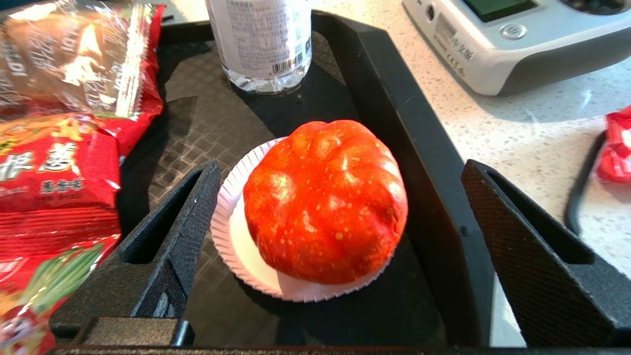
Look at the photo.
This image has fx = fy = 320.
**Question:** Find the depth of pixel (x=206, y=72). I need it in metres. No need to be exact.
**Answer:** Maybe 0.27 m.

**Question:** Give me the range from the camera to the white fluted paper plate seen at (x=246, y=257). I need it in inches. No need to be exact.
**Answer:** Looks like 7 in.

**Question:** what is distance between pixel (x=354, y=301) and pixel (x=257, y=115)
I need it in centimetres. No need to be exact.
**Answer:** 15 cm

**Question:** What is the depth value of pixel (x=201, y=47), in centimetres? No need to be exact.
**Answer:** Roughly 29 cm.

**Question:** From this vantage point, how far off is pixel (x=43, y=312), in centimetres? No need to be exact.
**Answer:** The camera is 14 cm from pixel (x=43, y=312).

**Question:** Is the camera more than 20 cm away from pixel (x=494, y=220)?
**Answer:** no

